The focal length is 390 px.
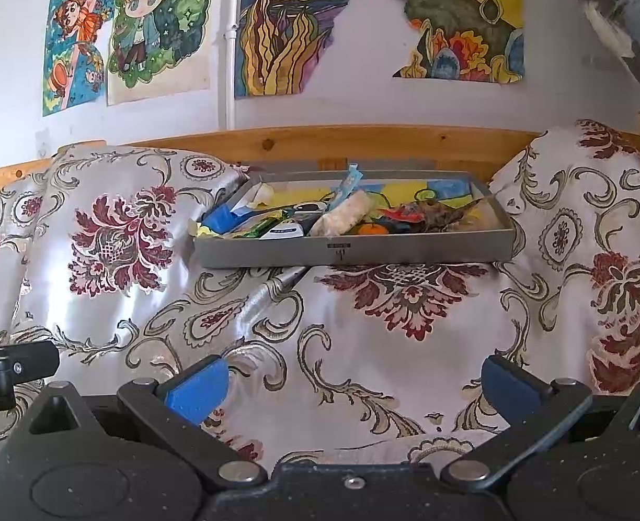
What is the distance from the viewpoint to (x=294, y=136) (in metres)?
0.621

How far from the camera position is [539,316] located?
309mm

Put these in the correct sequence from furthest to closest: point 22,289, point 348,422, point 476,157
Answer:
point 476,157 > point 22,289 > point 348,422

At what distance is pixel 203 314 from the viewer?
1.230ft

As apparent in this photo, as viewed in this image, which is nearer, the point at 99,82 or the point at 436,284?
the point at 436,284

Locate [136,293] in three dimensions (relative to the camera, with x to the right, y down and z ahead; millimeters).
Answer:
(-206, 36, 403)

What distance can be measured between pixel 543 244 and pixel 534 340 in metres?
0.137

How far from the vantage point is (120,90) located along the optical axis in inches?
28.00

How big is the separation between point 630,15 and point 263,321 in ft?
1.917

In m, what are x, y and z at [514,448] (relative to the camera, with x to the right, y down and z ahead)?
(0.034, 0.034, 0.057)

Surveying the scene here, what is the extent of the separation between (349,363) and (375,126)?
0.410 metres

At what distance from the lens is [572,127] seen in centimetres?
43.8

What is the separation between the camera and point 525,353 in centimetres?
28.4

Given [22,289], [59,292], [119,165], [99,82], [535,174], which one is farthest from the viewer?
[99,82]

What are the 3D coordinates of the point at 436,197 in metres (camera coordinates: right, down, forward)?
(0.175, -0.096, 0.567)

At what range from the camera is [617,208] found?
0.975 ft

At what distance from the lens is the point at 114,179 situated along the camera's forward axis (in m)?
0.495

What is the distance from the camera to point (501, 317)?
0.998ft

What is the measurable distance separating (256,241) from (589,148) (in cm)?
41.0

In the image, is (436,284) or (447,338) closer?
(447,338)

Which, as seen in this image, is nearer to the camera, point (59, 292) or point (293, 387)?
point (293, 387)

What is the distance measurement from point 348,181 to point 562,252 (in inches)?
10.16

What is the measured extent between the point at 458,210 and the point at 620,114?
500 millimetres
